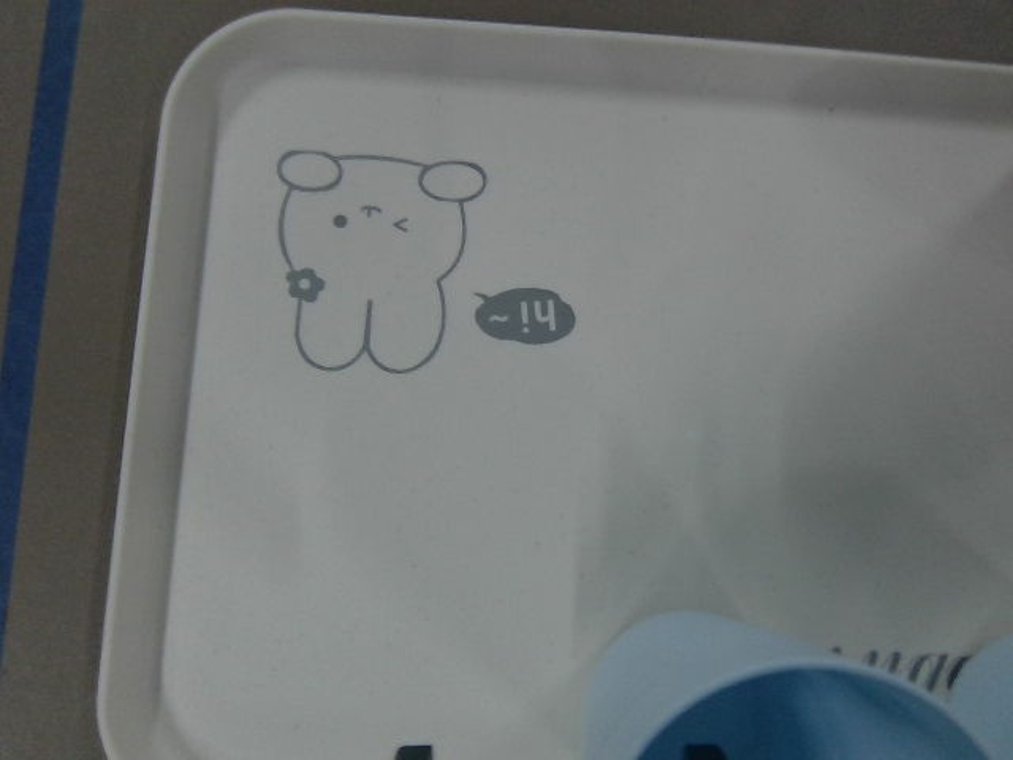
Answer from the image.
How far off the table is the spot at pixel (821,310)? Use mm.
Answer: About 0 millimeters.
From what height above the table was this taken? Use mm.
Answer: About 211 millimeters.
